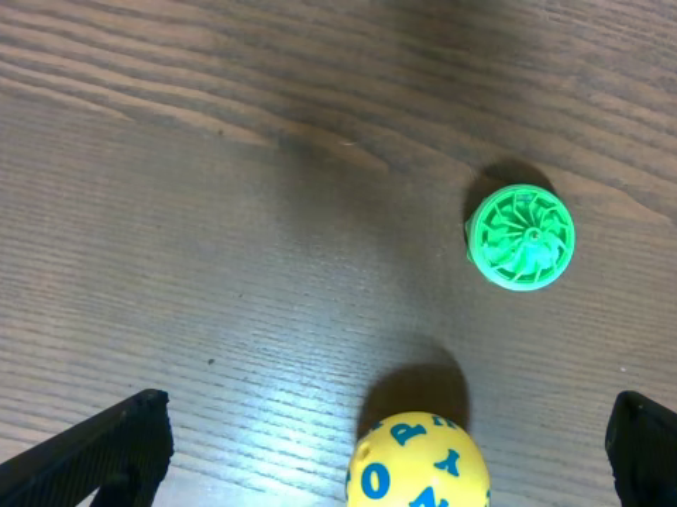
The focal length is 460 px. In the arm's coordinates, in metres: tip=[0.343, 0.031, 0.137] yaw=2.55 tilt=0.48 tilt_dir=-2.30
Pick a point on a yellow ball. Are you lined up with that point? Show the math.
Yellow ball: at (418, 466)
Going straight down, the gripper lands at: (361, 323)
Gap right in the picture ≈ 0.022 m
Gap up in the picture ≈ -0.052 m
Picture right, in the arm's axes = (cos(yaw), sin(yaw)) = (cos(2.55), sin(2.55)) = (-0.830, 0.558)
Picture up, in the arm's axes = (-sin(yaw), cos(yaw)) = (-0.558, -0.830)
Move = gap right * picture right + gap up * picture up = 0.022 * (-0.830, 0.558) + (-0.052) * (-0.558, -0.830) = (0.011, 0.055) m
Goal = tip + move = (0.343, 0.031) + (0.011, 0.055) = (0.354, 0.086) m
Length of the move = sqrt(0.011^2 + 0.055^2) = 0.056 m
Lined up (within 0.02 m)? 0.056 >= 0.02, so no
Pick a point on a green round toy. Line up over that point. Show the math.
Green round toy: at (518, 226)
Going straight down, the gripper lands at: (361, 323)
Gap right in the picture ≈ 0.074 m
Gap up in the picture ≈ 0.050 m
Picture right, in the arm's axes = (cos(yaw), sin(yaw)) = (cos(2.55), sin(2.55)) = (-0.830, 0.558)
Picture up, in the arm's axes = (-sin(yaw), cos(yaw)) = (-0.558, -0.830)
Move = gap right * picture right + gap up * picture up = 0.074 * (-0.830, 0.558) + 0.050 * (-0.558, -0.830) = (-0.089, 0.000) m
Goal = tip + move = (0.343, 0.031) + (-0.089, 0.000) = (0.254, 0.031) m
Length of the move = sqrt((-0.089)^2 + 0.000^2) = 0.089 m
Already lined up (within 0.02 m)? 0.089 >= 0.02, so no
